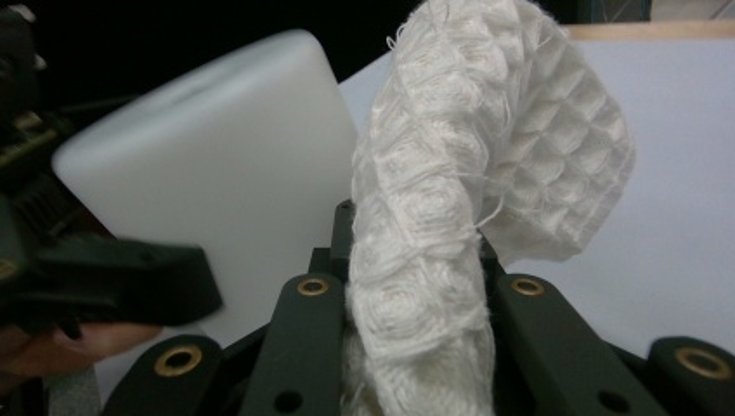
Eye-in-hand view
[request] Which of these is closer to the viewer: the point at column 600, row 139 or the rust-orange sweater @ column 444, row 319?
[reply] not visible
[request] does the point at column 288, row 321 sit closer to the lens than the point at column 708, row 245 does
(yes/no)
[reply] yes
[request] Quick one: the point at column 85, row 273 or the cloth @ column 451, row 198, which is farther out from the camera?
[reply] point at column 85, row 273
